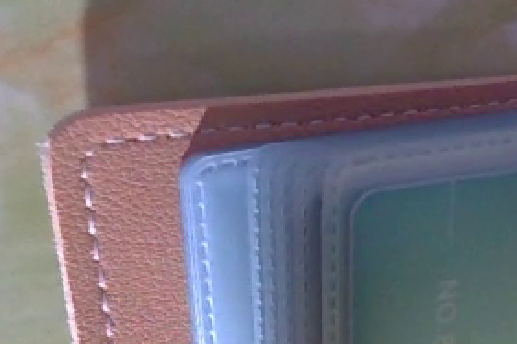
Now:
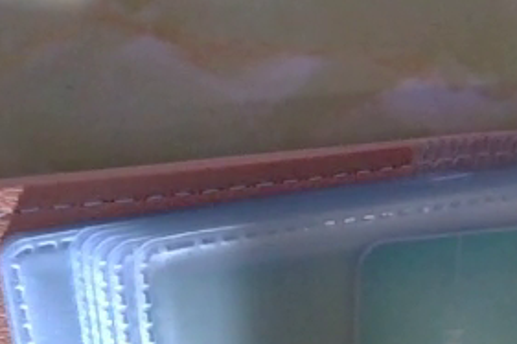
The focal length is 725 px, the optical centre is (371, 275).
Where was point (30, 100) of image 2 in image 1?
[202, 7]
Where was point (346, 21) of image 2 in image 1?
out of view
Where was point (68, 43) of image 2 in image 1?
out of view
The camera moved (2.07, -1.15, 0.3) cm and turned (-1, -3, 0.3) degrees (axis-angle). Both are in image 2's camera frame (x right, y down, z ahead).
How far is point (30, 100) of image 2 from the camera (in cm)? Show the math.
In image 1: (202, 7)
Lens distortion: small
With the camera's turn undone = (202, 7) rotated by (1, 3, -0.3) degrees = (239, -4)
Shift in x = 239 − 30 = 209 px
Pixels from centre = 239 − 371 = -132 px
Depth = (focal length × move right − pixels from centre × move ahead) / shift = (725 × 2.07 − (-132) × 0.3) / 209 = (1500.75 − (-39.6)) / 209 = 1540.35 / 209 = 7.4 cm
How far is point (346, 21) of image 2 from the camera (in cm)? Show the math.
In image 1: out of view, so can't triangulate
Depth by eye ≈ 8.3 cm
